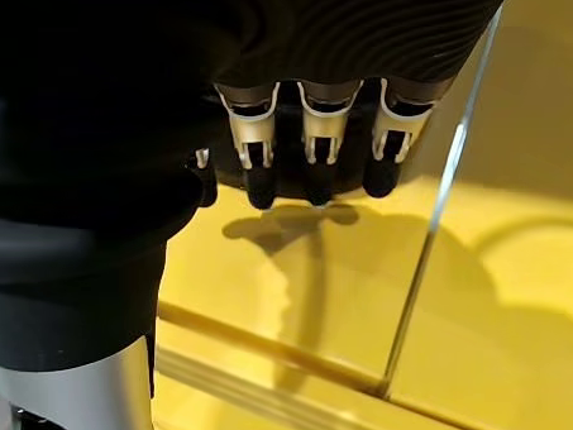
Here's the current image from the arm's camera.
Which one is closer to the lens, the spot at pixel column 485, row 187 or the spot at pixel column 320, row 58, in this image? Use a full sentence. From the camera's viewpoint, the closer of the spot at pixel column 485, row 187 and the spot at pixel column 320, row 58 is the spot at pixel column 320, row 58.
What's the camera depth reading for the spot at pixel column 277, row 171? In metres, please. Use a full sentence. From where the picture was taken, the spot at pixel column 277, row 171 is about 0.176 m away.
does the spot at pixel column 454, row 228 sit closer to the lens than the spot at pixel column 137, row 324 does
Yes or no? No.
